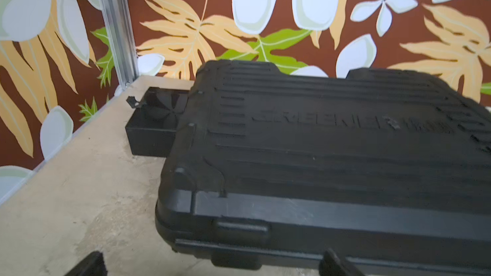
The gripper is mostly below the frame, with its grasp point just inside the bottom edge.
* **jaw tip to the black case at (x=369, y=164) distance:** 162 millimeters
